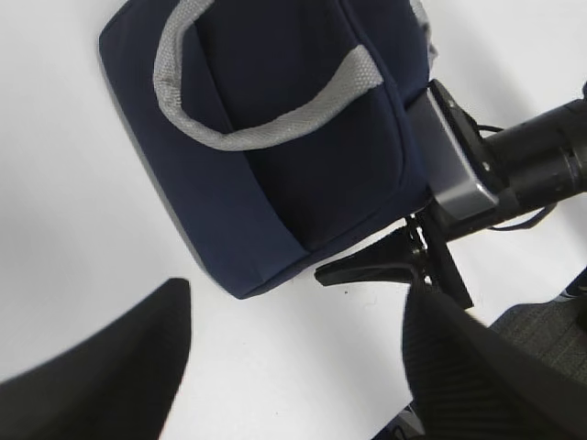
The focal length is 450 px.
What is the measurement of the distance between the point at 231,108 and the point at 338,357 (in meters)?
0.220

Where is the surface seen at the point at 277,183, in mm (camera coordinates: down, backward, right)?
(-12, -262, -9)

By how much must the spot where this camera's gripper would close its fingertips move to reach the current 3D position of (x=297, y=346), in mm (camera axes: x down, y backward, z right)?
(81, -238, 1)

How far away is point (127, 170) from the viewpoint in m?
0.356

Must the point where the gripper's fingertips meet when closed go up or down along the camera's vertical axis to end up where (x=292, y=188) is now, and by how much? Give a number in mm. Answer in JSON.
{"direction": "up", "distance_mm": 41}

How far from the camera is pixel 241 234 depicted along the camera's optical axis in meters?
0.299

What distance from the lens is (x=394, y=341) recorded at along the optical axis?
1.263 feet

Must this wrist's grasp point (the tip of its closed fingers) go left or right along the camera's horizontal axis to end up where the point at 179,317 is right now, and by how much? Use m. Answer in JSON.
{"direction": "left", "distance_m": 0.030}

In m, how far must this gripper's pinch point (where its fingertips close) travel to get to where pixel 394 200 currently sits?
0.115

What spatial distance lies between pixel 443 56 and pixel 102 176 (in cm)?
37.4

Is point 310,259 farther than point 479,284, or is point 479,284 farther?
point 479,284

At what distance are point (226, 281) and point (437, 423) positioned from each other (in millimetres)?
247

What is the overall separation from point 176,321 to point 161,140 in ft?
0.800

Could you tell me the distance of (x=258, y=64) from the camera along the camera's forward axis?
0.799ft

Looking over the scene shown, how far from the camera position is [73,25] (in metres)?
0.375

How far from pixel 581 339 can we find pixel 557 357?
0.450 ft

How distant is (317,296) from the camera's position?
1.231ft

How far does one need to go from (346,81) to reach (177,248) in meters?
0.204

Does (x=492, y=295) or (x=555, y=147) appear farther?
(x=492, y=295)

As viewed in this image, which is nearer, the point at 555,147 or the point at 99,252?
the point at 555,147

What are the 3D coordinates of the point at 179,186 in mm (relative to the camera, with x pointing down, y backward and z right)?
(-14, -334, -84)

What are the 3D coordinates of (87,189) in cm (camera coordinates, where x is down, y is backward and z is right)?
(-1.2, -34.3, -15.5)

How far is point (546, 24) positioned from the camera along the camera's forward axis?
22.49 inches

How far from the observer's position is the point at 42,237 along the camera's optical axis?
0.324 meters

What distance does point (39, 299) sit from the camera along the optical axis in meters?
0.312
